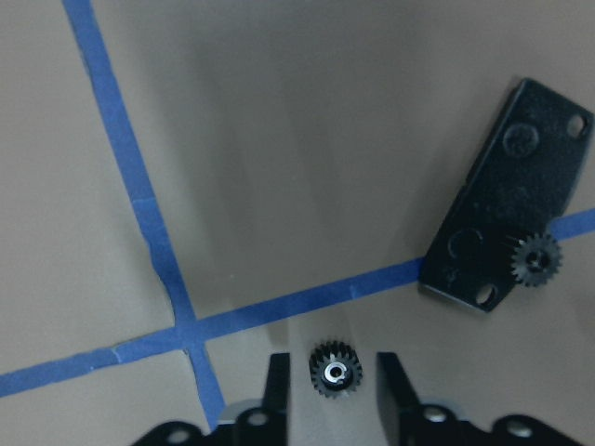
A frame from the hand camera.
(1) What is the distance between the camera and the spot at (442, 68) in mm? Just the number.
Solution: 174
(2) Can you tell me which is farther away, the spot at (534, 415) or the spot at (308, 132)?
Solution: spot at (534, 415)
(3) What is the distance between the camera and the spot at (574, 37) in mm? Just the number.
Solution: 175
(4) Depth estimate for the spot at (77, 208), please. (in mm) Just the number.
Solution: 175
